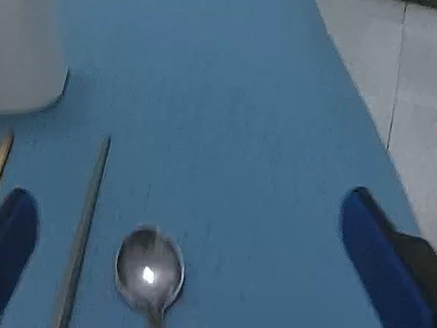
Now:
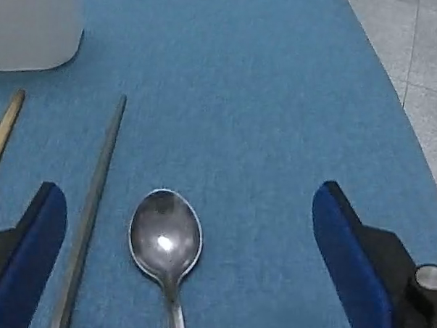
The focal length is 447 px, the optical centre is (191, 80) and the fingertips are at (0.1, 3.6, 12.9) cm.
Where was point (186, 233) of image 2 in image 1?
[169, 265]
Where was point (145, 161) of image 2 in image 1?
[129, 198]
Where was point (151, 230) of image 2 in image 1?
[135, 264]
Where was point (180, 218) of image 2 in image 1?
[162, 252]
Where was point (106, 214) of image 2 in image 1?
[93, 250]
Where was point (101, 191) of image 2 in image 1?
[88, 228]
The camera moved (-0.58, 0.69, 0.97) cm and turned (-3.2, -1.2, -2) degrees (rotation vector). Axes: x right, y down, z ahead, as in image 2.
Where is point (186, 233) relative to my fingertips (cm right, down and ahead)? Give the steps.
In image 1: (169, 265)
Lens distortion: too large to triangulate
Estimated depth ≈ 16.7 cm
Right of the camera ≈ -0.2 cm
Down from the camera ≈ 5.9 cm
From the fingertips = (right, down, depth) - fingertips = (-0.2, 5.9, 16.7) - (0.1, 3.6, 12.9) = (-0.3, 2.3, 3.8) cm
Between the fingers? no
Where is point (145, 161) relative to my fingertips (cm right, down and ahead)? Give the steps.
In image 1: (129, 198)
Lens distortion: small
With the camera's turn undone = (129, 198) rotated by (3.2, 1.2, 2) degrees = (136, 169)
Parallax in x = 136 - 145 = -9 px, too small to triangulate
Estimated depth ≈ 20.7 cm
Right of the camera = (x - centre x) × depth / focal length = (145 - 191) × 20.7 / 447 = -2.1 cm
Down from the camera = (y - centre y) × depth / focal length = (161 - 80) × 20.7 / 447 = 3.8 cm
From the fingertips = (right, down, depth) - fingertips = (-2.1, 3.8, 20.7) - (0.1, 3.6, 12.9) = (-2.2, 0.2, 7.8) cm
Between the fingers? no
